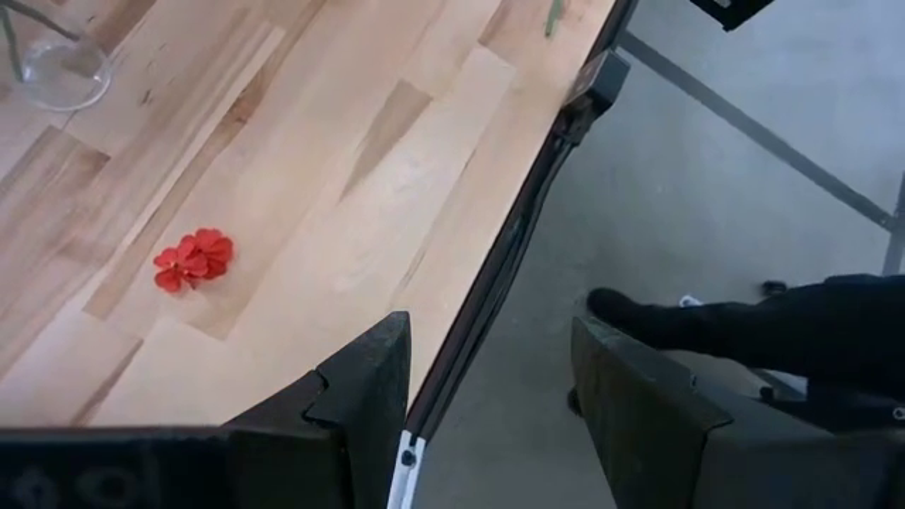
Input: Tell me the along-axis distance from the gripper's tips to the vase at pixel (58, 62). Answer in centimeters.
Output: 24.8
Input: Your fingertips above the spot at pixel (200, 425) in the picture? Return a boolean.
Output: true
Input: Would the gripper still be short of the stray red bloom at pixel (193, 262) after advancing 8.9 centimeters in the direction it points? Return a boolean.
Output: true
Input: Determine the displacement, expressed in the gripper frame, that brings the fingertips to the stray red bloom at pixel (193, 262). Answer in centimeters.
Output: 19.1 to the left, 5.4 down and 19.6 forward
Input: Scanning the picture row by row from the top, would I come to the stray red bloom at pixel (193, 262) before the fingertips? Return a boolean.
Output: true
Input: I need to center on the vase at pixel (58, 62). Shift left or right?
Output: left
